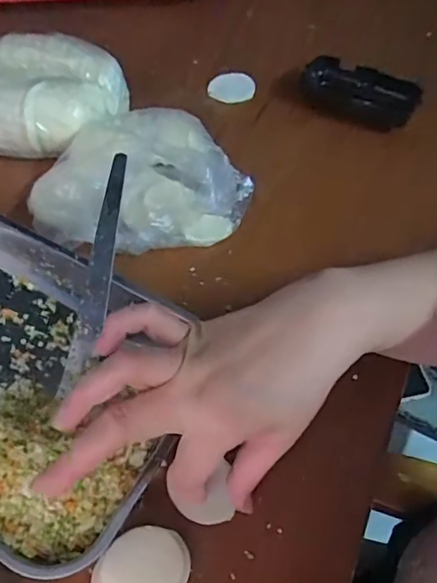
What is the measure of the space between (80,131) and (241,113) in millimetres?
186

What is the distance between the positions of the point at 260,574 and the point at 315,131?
0.421m

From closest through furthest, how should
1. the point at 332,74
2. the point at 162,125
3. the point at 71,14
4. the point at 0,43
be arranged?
the point at 162,125 → the point at 0,43 → the point at 332,74 → the point at 71,14

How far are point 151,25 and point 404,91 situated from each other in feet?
1.128

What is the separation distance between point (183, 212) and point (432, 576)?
306mm

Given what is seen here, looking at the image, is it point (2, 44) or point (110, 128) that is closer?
point (110, 128)

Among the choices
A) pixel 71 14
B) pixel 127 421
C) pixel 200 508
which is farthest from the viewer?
pixel 71 14

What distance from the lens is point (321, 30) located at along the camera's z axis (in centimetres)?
75.0

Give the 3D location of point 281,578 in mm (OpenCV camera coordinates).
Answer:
(37, 168, 312)

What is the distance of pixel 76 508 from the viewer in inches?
11.58

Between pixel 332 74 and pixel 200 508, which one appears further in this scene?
pixel 332 74

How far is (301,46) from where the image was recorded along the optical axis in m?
0.782

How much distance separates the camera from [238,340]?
0.948 ft

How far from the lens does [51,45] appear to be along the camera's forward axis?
1.632ft

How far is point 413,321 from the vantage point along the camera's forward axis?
13.02 inches

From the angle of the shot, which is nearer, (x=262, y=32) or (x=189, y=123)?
(x=189, y=123)

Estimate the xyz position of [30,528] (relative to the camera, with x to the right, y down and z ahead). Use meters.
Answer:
(-0.105, 0.133, 0.289)

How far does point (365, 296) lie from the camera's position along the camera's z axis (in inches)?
12.46

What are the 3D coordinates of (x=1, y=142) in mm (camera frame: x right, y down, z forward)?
(-194, -132, 484)

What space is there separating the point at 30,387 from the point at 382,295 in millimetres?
236

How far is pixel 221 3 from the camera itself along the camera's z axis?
704 mm

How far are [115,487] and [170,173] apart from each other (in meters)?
0.275

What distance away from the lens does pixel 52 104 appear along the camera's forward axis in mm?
475
